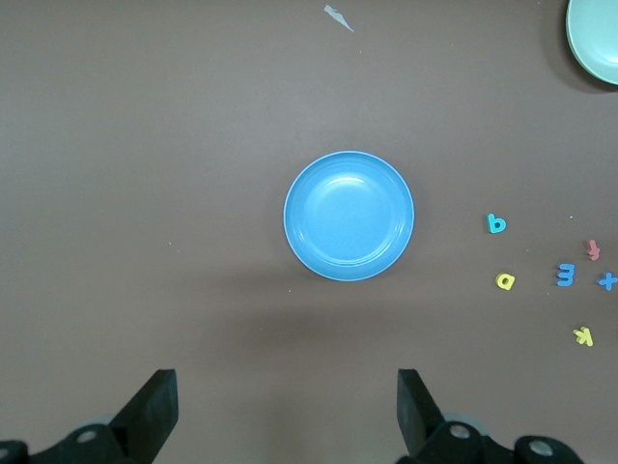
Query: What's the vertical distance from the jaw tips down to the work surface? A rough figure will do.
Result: 43 cm
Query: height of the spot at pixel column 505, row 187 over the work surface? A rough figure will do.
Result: 0 cm
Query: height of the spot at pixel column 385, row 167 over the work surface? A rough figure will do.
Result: 2 cm
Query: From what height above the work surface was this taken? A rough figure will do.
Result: 59 cm
